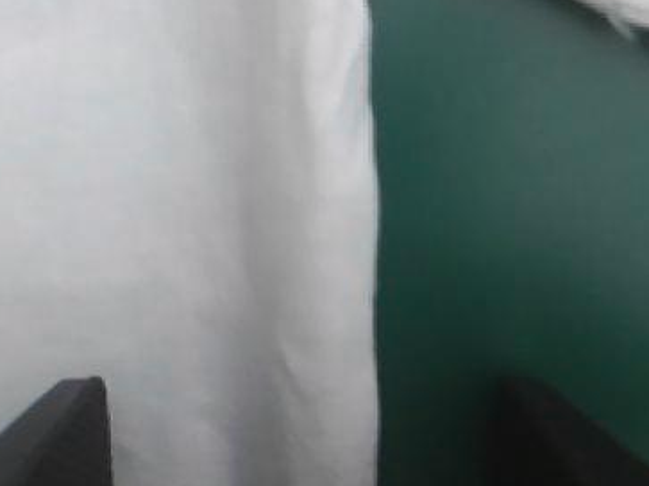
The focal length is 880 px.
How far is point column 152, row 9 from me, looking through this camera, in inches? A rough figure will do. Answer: 5 in
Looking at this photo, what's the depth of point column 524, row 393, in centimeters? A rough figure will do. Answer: 11 cm
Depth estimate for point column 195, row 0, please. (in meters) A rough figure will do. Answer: 0.12 m
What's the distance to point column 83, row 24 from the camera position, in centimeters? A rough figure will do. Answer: 12 cm
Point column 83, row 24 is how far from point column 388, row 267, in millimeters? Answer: 53 mm
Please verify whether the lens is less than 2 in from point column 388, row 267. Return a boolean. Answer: false
